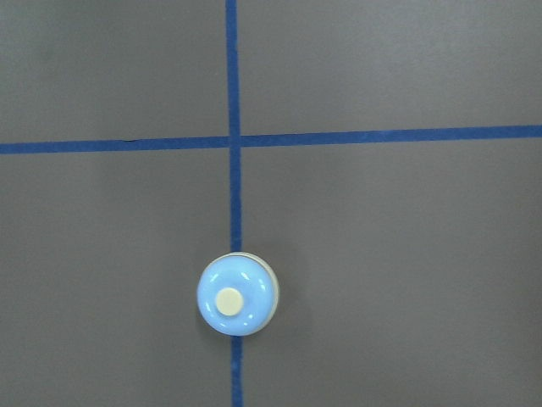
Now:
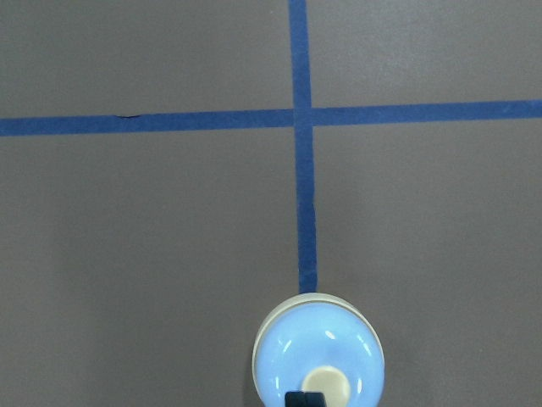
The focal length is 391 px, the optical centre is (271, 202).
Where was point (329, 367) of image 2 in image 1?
[233, 288]
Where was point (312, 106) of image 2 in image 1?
[241, 134]
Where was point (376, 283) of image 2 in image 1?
[277, 246]
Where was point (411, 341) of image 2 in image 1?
[298, 283]
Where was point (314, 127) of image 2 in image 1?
[242, 148]
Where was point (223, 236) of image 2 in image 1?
[185, 215]
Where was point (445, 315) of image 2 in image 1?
[320, 267]
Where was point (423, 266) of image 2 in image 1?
[307, 236]
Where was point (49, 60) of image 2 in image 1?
[82, 106]
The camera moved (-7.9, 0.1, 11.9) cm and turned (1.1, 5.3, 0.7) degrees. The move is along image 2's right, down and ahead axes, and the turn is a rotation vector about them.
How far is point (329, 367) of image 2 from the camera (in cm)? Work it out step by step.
In image 1: (233, 288)
Lens distortion: small
Corrected for the turn = (233, 288) rotated by (-1.1, -5.3, -0.7) degrees = (197, 298)
Parallax in x = 197 - 329 = -132 px
Pixels from centre = 197 - 271 = -74 px
Depth = (focal length · move right - pixels from centre · move ahead) / parallax = (391 · (-7.9) - (-74) · 11.9) / (-132) = (-3088.9 - (-880.6)) / (-132) = -2208.3 / (-132) = 16.7 cm
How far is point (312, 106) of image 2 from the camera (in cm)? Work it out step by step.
In image 1: (241, 134)
Lens distortion: small
Corrected for the turn = (241, 134) rotated by (-1.1, -5.3, -0.7) degrees = (204, 142)
Parallax in x = 204 - 312 = -108 px
Pixels from centre = 204 - 271 = -67 px
Depth = (focal length · move right - pixels from centre · move ahead) / parallax = (391 · (-7.9) - (-67) · 11.9) / (-108) = (-3088.9 - (-797.3)) / (-108) = -2291.6 / (-108) = 21.2 cm
